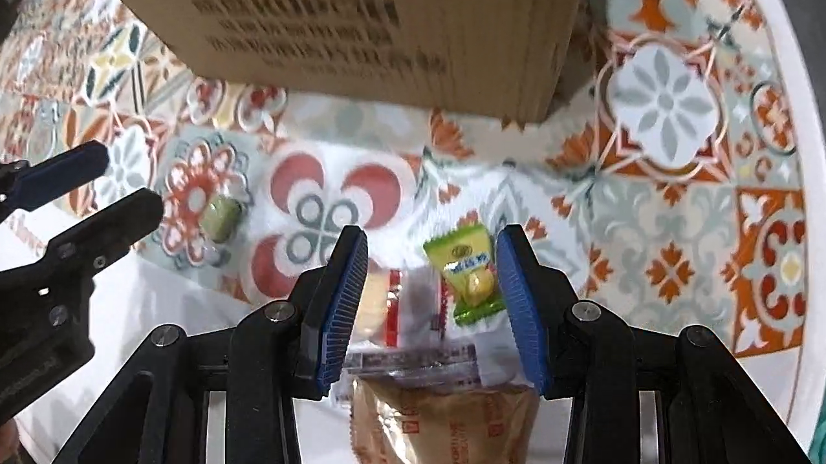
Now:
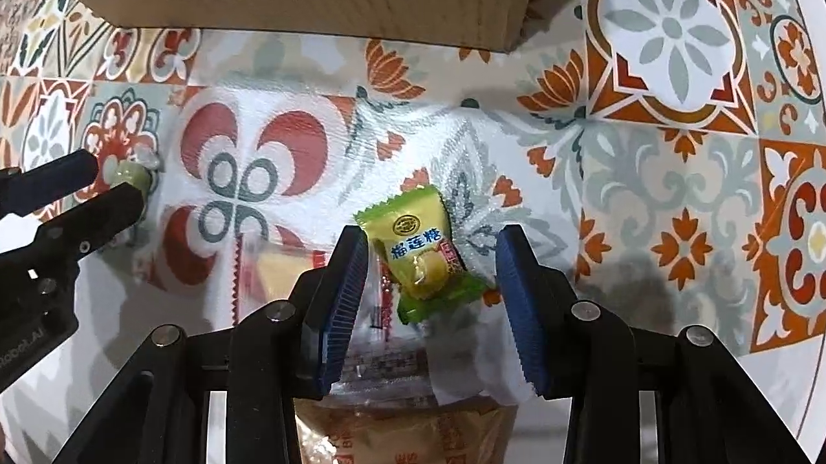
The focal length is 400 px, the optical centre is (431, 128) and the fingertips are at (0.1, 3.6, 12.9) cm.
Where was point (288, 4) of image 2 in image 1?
[375, 82]
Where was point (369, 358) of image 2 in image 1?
[430, 350]
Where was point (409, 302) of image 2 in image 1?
[463, 308]
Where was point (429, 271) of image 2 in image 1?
[479, 283]
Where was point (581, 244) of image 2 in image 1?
[591, 268]
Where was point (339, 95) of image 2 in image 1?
[409, 153]
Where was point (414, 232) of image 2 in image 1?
[468, 256]
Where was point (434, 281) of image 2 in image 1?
[482, 291]
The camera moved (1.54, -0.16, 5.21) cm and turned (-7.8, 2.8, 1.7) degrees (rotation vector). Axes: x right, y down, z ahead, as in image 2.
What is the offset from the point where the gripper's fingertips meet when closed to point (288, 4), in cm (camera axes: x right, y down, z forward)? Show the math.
Match in image 1: (375, 82)
Lens distortion: too large to triangulate
Estimated depth ~ 14.1 cm
Right of the camera ~ -5.5 cm
Down from the camera ~ -4.8 cm
Offset = (right, down, depth) - fingertips = (-5.5, -4.8, 14.1) - (0.1, 3.6, 12.9) = (-5.6, -8.4, 1.2) cm
Is that point where the fingertips would close? no
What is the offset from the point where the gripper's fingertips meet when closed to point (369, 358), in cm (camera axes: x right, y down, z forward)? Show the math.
Match in image 1: (430, 350)
Lens distortion: noticeable, but triangulation still works here
With the camera's turn undone = (430, 350) rotated by (7.8, -2.8, -1.7) degrees = (416, 284)
Shift in y = 284 - 358 = -74 px
Pixels from centre = 284 - 128 = 156 px
Depth = (focal length * move down - pixels from centre * move ahead) / shift = (400 * (-0.16) - 156 * 5.21) / (-74) = (-64 - 812.76) / (-74) = -876.76 / (-74) = 11.8 cm
Right of the camera ~ -2.1 cm
Down from the camera ~ 7.7 cm
Offset = (right, down, depth) - fingertips = (-2.1, 7.7, 11.8) - (0.1, 3.6, 12.9) = (-2.2, 4.1, -1.1) cm
Is that point where the fingertips would close? no
